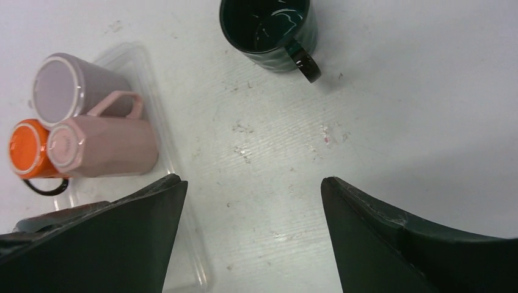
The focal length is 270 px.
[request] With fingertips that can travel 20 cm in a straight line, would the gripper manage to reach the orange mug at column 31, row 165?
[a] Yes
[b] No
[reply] b
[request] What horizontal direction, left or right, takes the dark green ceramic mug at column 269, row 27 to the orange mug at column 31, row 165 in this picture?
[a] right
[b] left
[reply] b
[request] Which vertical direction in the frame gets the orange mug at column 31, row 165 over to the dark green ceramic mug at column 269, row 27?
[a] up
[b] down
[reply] a
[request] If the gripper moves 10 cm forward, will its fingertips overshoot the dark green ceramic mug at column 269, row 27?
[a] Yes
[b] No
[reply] b
